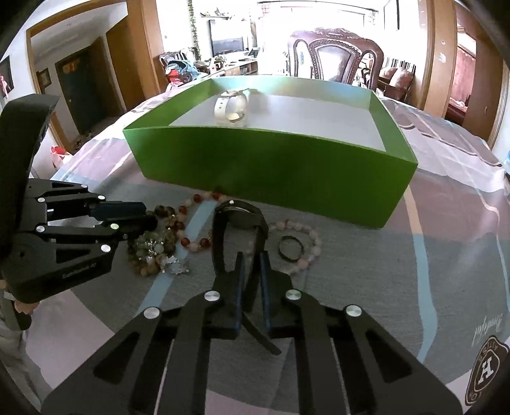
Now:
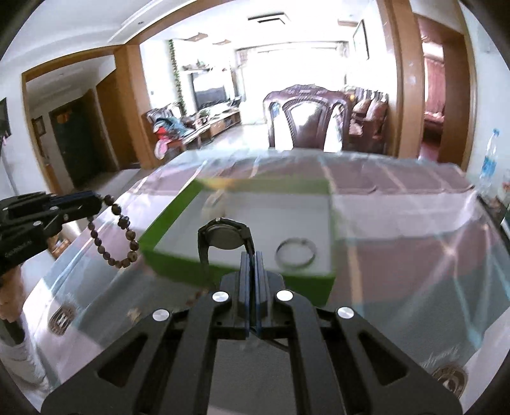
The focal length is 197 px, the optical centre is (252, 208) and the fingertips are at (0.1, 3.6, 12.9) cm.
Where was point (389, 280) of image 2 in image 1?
[444, 215]
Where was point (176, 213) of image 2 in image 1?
[182, 110]
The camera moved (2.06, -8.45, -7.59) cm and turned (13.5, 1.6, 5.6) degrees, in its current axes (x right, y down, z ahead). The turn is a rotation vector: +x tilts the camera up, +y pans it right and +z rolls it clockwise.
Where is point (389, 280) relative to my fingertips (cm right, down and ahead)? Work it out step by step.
In image 1: (444, 215)
Lens distortion: too large to triangulate
Depth by eye ≈ 22.4 cm
Right of the camera ≈ 20.2 cm
Down from the camera ≈ 10.6 cm
From the fingertips = (right, down, depth) − fingertips = (20.2, 10.6, 22.4) − (0.1, 3.6, 12.9) = (20.1, 7.0, 9.5) cm
Between the fingers? no
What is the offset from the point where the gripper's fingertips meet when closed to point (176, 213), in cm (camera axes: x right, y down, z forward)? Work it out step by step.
In image 1: (182, 110)
Lens distortion: too large to triangulate
Depth by eye ≈ 35.2 cm
Right of the camera ≈ -14.4 cm
Down from the camera ≈ 1.0 cm
From the fingertips = (right, down, depth) − fingertips = (-14.4, 1.0, 35.2) − (0.1, 3.6, 12.9) = (-14.5, -2.6, 22.3) cm
Between the fingers? no
